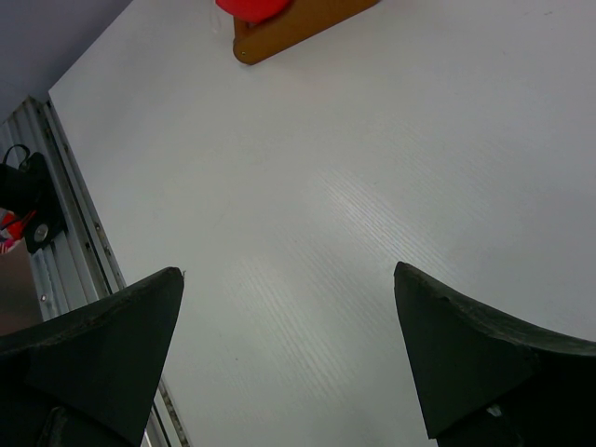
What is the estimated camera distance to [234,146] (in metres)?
0.44

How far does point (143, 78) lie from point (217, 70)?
0.502ft

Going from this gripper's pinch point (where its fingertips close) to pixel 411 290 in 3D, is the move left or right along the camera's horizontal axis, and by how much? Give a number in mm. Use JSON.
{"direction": "right", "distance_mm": 43}

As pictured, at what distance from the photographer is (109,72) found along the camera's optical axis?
24.82 inches

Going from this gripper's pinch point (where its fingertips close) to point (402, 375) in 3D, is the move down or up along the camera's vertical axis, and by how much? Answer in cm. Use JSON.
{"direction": "down", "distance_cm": 9.4}

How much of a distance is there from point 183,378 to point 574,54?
0.46m

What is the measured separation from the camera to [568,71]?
1.002 ft

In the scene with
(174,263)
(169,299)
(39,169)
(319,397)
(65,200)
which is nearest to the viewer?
(169,299)

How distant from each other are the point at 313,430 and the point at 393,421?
0.07 metres

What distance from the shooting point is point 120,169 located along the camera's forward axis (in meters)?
0.52

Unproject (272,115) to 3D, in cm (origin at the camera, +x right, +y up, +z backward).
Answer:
(-3.2, 13.0, -43.0)

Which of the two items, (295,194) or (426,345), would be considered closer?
(426,345)

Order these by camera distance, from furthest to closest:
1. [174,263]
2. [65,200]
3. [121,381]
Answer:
[65,200]
[174,263]
[121,381]

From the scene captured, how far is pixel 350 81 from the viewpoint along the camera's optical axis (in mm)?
399

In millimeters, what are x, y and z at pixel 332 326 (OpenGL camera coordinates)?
(28, -85, -314)

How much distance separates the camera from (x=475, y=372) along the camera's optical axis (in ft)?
0.26

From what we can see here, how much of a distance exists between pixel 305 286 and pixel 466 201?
0.16 meters

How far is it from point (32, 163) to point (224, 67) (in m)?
0.39

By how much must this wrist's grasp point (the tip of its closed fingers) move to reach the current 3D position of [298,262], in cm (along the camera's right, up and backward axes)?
(0.4, -1.5, -20.0)

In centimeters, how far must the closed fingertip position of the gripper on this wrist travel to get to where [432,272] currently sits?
18.5

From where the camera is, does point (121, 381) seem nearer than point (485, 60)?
Yes

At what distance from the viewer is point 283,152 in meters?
0.40

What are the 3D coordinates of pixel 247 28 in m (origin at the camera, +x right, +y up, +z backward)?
(-0.064, 0.241, -0.445)

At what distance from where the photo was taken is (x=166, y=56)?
1.875ft

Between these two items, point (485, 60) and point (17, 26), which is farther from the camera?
point (17, 26)

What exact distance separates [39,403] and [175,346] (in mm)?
330

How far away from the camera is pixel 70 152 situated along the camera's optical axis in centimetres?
61.1
